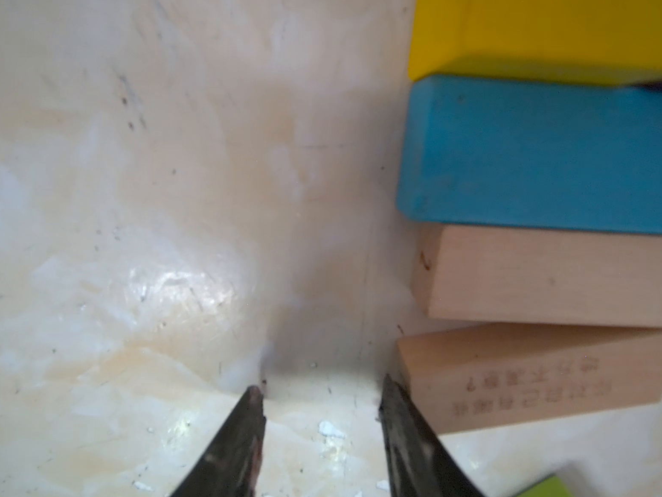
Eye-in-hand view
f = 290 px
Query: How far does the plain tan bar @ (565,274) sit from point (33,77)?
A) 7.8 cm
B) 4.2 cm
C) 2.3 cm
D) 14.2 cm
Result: D
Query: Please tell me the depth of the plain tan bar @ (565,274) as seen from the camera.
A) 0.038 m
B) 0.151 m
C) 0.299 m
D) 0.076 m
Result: D
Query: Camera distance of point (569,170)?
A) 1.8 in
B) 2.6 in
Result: B
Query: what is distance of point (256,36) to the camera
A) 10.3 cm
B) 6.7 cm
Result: B
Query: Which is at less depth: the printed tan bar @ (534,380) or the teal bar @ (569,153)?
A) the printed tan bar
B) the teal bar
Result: B
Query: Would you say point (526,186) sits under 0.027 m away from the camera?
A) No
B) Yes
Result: A
